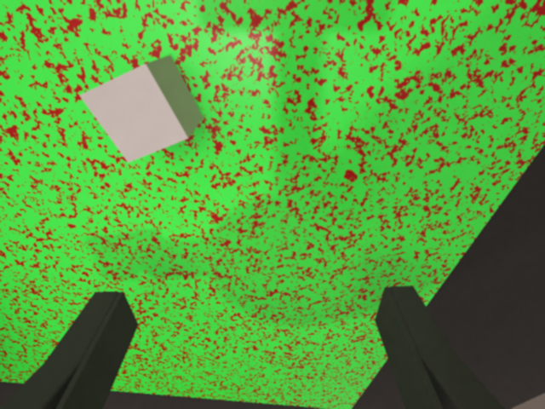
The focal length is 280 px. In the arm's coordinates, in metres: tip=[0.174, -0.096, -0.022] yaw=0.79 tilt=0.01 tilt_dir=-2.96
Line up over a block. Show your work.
Block: pixel (145, 108)
Going straight down, the gripper lands at: (259, 240)
Offset right in the image ≈ -0.031 m
Offset up in the image ≈ 0.072 m
Image right, in the arm's axes = (cos(yaw), sin(yaw)) = (cos(0.79), sin(0.79)) = (0.704, 0.710)
Image up, in the arm's axes = (-sin(yaw), cos(yaw)) = (-0.710, 0.704)
Move = offset right · image right + offset up · image up = -0.031 · (0.704, 0.710) + 0.072 · (-0.710, 0.704) = (-0.073, 0.029) m
Goal = tip + move = (0.174, -0.096) + (-0.073, 0.029) = (0.101, -0.067) m
Length of the move = √((-0.073)² + 0.029²) = 0.079 m
Lined up to begin with (within 0.02 m)? 0.079 ≥ 0.02, so no
